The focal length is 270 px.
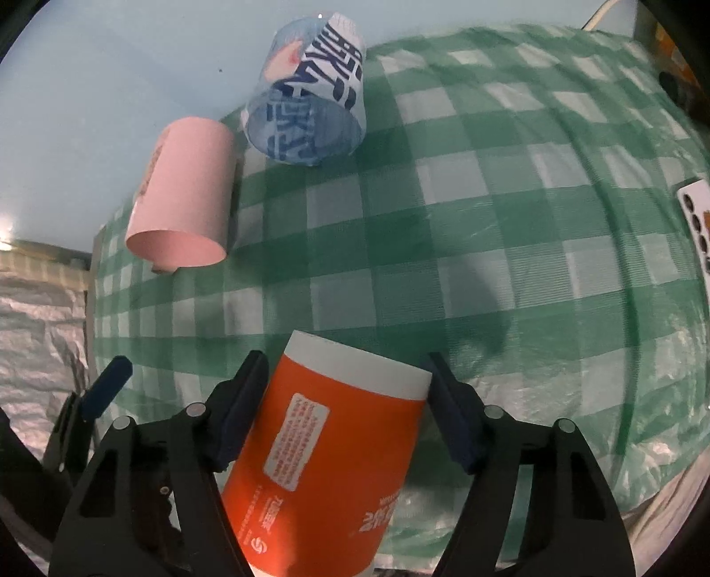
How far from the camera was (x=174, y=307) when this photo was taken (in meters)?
0.204

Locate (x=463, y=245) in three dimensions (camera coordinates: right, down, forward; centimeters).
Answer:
(5.9, -2.1, 12.6)

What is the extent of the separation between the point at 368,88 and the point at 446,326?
0.569ft

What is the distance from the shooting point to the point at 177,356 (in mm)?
195

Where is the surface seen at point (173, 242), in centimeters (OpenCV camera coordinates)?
(-13.6, -3.7, 18.4)

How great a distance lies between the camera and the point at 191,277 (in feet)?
0.656

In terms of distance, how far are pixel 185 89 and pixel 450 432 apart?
324 mm

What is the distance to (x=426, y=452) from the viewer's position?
0.117 m

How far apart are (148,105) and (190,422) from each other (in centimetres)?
29.8

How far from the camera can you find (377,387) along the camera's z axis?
0.269ft

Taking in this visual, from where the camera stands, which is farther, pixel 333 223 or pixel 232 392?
pixel 333 223

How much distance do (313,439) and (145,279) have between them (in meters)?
0.261

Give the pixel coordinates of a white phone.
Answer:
(696,217)

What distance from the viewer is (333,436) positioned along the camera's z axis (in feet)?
0.248

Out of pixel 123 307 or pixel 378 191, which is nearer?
pixel 378 191

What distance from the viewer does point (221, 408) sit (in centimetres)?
7.6

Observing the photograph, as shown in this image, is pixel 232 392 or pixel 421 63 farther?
pixel 421 63

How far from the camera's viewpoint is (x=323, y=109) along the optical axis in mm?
113
